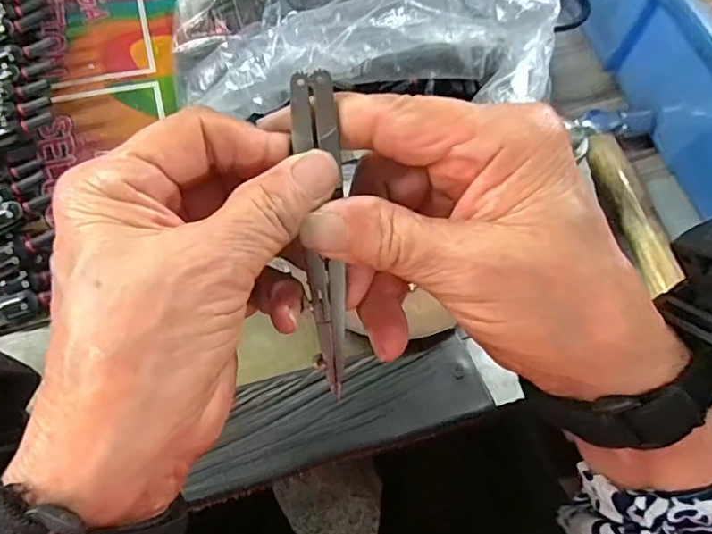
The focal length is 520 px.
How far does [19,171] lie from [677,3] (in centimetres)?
40.4

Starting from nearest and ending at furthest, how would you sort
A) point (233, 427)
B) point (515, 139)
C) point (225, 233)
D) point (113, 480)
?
point (113, 480)
point (225, 233)
point (515, 139)
point (233, 427)

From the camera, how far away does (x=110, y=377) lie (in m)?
0.117

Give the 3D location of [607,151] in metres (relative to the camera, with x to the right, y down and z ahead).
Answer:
(0.158, -0.071, 0.375)

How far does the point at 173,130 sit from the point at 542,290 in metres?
0.117

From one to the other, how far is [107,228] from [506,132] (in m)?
0.115

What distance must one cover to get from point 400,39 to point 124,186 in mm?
256

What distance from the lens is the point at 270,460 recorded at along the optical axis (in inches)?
9.56

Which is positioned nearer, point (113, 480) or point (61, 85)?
point (113, 480)

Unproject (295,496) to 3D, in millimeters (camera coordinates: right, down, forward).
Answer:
(-103, 383, 821)

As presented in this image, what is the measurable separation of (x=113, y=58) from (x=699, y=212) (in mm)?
417

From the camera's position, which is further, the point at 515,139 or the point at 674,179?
the point at 674,179

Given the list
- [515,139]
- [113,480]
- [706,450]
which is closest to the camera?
[113,480]

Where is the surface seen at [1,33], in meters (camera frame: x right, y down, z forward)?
(-0.235, -0.152, 0.333)

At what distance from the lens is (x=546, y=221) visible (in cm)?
15.8

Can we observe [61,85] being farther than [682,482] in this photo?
Yes

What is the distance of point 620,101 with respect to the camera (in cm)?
41.9

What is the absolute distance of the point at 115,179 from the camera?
0.143 metres

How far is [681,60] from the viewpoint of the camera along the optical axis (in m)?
0.363

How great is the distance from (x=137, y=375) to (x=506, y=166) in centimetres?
11.7

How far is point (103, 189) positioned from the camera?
141 mm

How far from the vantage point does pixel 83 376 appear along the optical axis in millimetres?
116

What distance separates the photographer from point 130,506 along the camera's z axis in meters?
0.128
